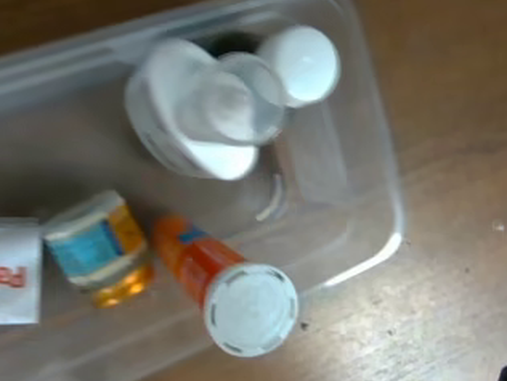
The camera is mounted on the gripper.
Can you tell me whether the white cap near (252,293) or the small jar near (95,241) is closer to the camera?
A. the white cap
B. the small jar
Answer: A. the white cap
